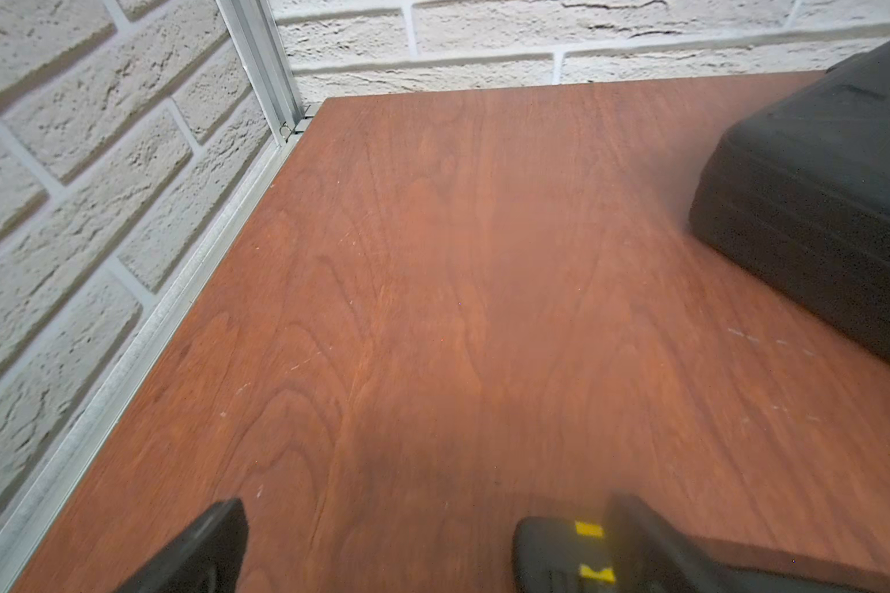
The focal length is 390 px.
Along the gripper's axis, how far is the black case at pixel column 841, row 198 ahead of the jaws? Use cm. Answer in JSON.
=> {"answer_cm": 9.6}
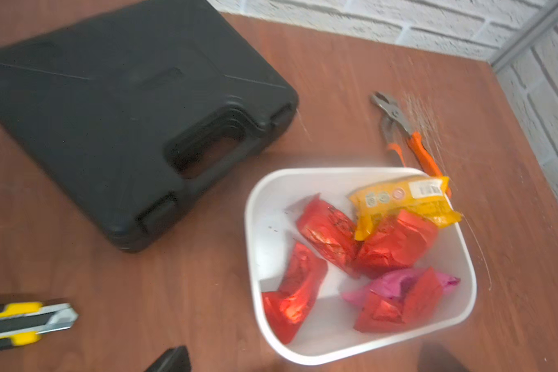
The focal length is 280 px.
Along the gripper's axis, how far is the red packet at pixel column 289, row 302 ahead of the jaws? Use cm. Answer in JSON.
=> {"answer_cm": 12.5}
